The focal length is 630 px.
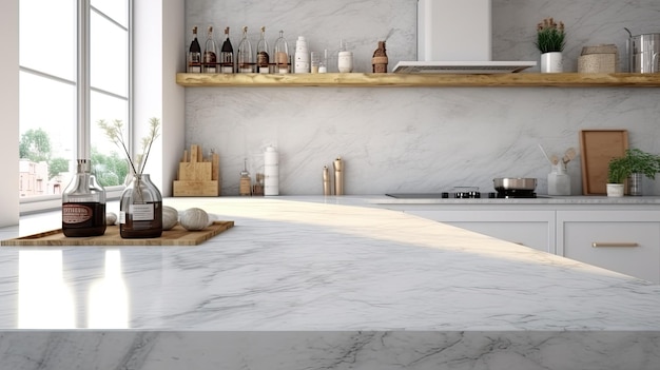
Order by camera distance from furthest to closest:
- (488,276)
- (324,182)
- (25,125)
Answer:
(324,182)
(25,125)
(488,276)

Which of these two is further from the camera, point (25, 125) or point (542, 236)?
point (542, 236)

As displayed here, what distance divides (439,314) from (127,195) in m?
0.99

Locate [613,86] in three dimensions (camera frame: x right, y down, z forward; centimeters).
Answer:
(183, -63, 406)

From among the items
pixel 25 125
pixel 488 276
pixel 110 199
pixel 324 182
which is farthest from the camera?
pixel 324 182

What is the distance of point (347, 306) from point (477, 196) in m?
2.83

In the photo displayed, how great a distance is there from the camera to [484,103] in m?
4.10

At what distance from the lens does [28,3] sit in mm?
2439

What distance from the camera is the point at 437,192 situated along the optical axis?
4.11 metres

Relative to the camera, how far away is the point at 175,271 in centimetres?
111

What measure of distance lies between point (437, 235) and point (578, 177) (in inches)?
110

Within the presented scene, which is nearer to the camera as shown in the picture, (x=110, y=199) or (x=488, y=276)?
(x=488, y=276)

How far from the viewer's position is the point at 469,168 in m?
4.11

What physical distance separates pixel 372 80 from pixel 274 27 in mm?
807

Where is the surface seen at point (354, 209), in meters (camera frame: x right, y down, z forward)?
(0.11, 0.11, 2.79)

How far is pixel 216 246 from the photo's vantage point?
1477mm

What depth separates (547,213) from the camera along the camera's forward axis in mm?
3377

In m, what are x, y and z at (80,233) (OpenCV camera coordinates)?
(-0.62, 0.12, 1.57)

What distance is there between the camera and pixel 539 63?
409 cm

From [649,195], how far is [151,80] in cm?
320

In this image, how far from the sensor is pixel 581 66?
12.9ft

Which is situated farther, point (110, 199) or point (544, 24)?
point (544, 24)

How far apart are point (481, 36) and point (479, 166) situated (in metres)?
0.88
